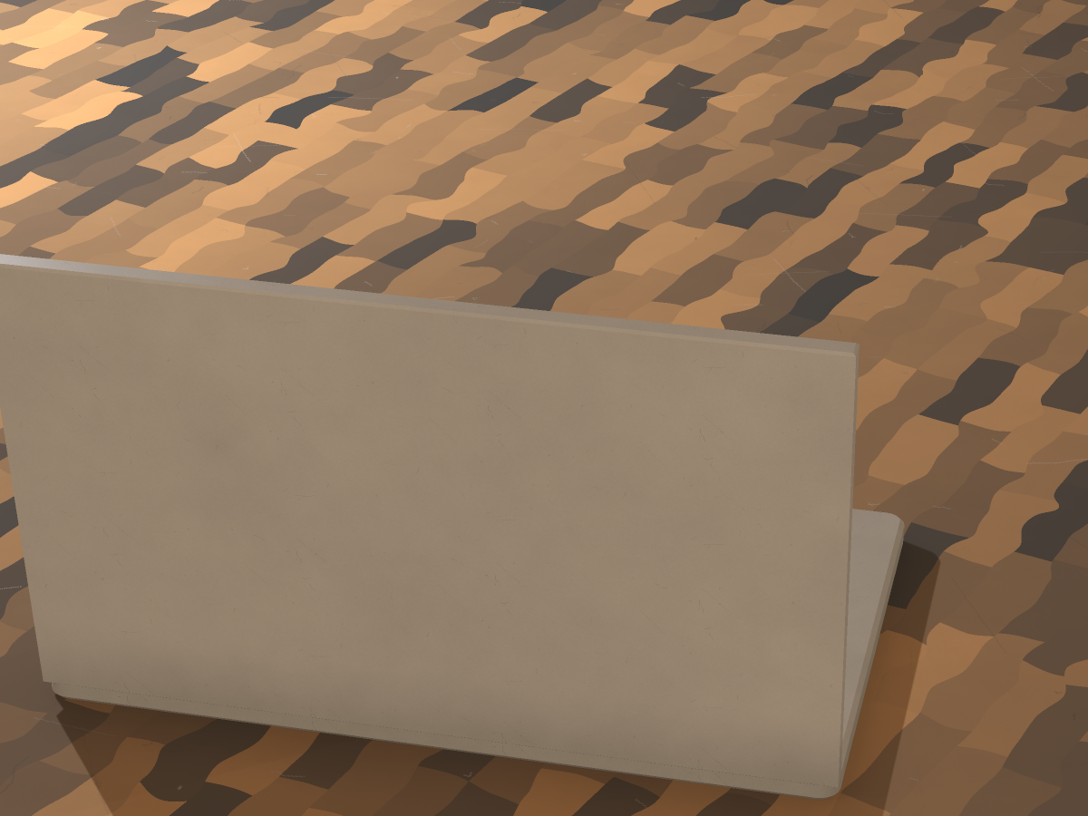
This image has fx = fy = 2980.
Query: What is the depth value of the laptop at (x=444, y=522)? Answer in m. Number only.
Result: 1.06
Query: What is the depth value of pixel (x=308, y=687)? Answer in m. Number only.
Result: 1.12
Query: What is the depth value of pixel (x=0, y=443)? Answer in m. Number only.
Result: 1.35
Query: What is the depth value of pixel (x=373, y=528)? Answer in m. Number only.
Result: 1.07
